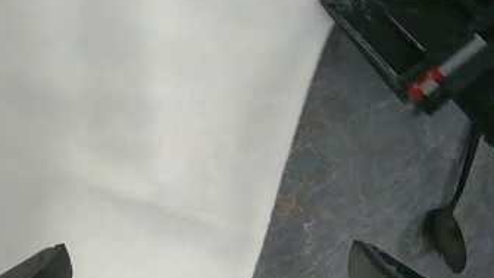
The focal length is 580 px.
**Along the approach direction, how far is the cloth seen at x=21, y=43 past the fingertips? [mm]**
153 millimetres

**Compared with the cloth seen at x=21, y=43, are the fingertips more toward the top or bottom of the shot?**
Bottom

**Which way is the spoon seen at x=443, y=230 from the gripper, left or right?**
Right

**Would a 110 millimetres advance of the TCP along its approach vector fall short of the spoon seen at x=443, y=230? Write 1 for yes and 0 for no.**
1

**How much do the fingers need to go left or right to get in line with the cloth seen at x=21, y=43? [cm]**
Left by 9 centimetres

